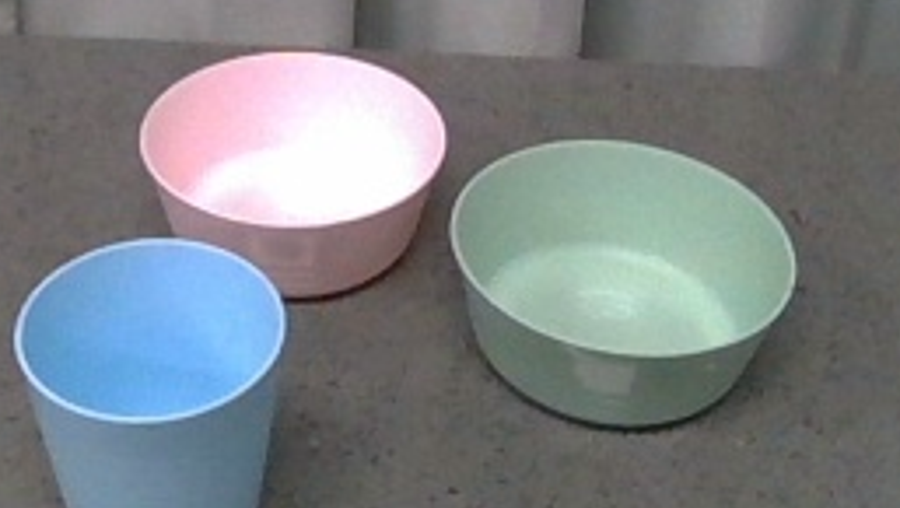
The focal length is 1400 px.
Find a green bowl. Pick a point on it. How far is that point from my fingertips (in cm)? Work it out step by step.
Where the fingertips would meet: pixel (391, 369), depth ≈ 10.0 cm
Green bowl: pixel (625, 268), depth ≈ 54.4 cm
Forward = object depth - fingertip depth = 54.4 - 10.0 = 44.4 cm
Right of the fingertips ≈ 12.6 cm
Down from the fingertips ≈ 6.0 cm
Total distance = √(forward² + right² + down²) = √(44.4² + 12.6² + 6.0²) = 46.5 cm
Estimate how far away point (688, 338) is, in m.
0.512
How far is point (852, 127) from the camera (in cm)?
64.6
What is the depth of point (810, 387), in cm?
49.6
